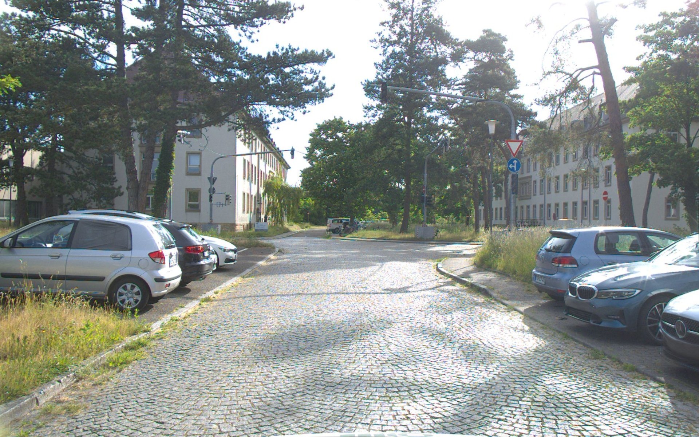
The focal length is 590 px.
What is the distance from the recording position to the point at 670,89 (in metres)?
34.1

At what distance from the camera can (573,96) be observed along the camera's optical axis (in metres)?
27.5

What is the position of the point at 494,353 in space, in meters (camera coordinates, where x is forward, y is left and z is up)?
(7.20, -1.71, -1.62)

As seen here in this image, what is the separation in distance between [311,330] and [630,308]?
433 centimetres

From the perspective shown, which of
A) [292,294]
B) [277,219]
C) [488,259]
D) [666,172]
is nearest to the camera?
[292,294]

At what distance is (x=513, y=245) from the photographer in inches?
742

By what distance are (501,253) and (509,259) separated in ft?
5.42

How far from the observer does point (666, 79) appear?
110 ft

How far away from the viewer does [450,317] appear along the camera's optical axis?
31.6 ft

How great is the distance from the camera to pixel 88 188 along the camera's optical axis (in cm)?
5760

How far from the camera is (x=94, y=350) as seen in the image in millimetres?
6609

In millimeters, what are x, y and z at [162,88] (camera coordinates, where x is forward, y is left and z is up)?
(27567, 9035, 5638)

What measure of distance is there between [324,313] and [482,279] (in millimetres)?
6819

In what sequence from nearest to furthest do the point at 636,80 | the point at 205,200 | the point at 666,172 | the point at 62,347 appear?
the point at 62,347 < the point at 666,172 < the point at 636,80 < the point at 205,200

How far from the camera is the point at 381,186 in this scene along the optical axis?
5186 centimetres

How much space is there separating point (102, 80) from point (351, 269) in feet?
53.4

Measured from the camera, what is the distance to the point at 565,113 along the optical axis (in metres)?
31.0

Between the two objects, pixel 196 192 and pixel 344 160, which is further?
pixel 344 160

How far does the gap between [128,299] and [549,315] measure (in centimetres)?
715

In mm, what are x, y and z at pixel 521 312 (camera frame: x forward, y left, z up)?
(10869, -3081, -1720)

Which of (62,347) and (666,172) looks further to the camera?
(666,172)

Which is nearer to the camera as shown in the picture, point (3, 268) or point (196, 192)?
point (3, 268)

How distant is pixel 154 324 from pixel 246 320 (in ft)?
4.58
